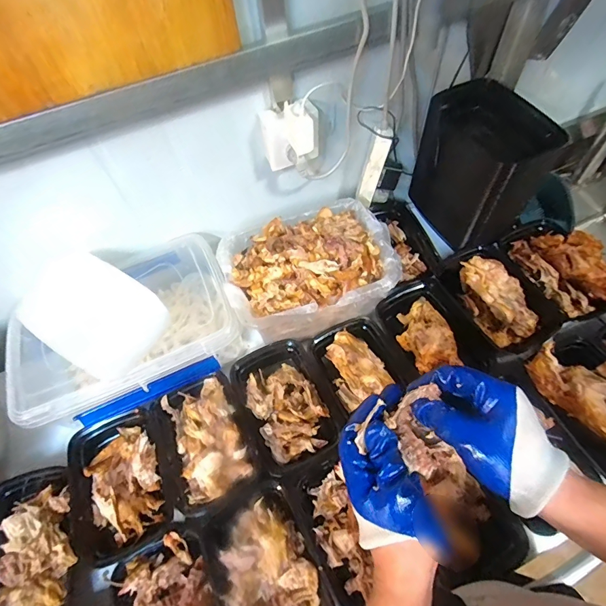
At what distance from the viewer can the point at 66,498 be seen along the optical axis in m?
0.581

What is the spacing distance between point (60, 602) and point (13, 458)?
9.66 inches

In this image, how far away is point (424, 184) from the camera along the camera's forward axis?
0.812 meters

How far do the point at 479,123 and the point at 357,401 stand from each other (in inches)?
22.00

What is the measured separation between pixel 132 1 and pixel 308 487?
0.671 meters

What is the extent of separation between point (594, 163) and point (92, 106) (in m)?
1.195

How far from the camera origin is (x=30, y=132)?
0.463 meters

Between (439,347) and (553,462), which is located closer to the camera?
(553,462)

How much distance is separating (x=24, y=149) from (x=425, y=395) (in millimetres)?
571

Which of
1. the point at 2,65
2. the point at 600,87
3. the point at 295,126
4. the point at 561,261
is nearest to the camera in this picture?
the point at 2,65

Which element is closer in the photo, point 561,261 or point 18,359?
point 18,359

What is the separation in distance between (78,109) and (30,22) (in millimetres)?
94

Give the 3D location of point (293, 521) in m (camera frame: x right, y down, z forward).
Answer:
(-0.015, 0.323, 0.558)

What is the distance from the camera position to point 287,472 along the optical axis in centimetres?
60.1

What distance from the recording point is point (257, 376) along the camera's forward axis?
0.675 m

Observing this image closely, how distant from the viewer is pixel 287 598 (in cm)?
50.6

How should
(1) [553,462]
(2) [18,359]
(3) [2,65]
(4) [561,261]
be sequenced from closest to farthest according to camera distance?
(1) [553,462], (3) [2,65], (2) [18,359], (4) [561,261]

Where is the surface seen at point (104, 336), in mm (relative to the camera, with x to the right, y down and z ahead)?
(-294, 50, 558)

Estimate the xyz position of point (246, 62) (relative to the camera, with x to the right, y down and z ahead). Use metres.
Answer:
(-0.073, -0.313, 0.490)

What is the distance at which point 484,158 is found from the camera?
70.0cm

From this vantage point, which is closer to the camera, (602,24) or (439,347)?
(439,347)

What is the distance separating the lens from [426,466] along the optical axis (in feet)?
1.155

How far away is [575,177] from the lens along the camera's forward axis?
107.8 centimetres
